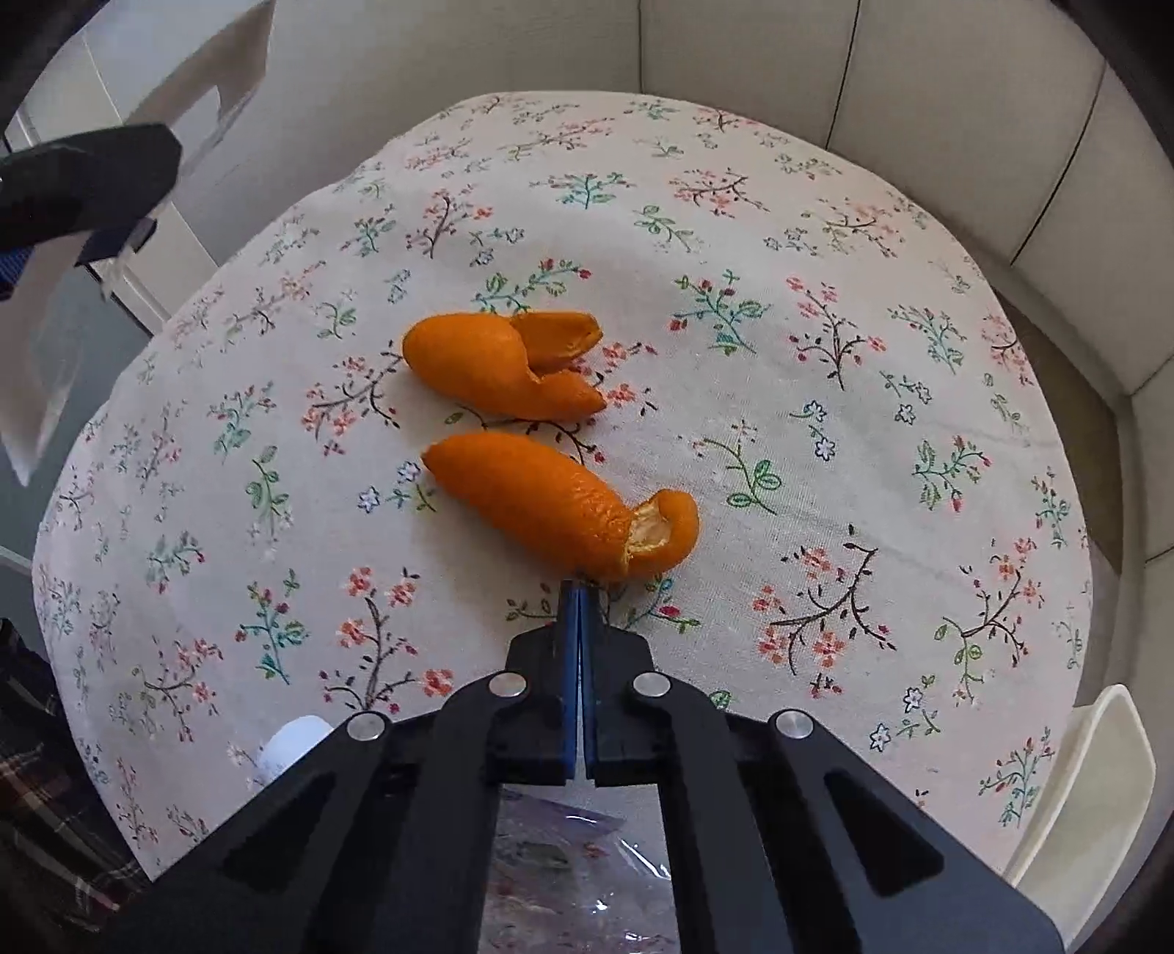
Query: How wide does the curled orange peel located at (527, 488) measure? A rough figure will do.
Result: 3cm.
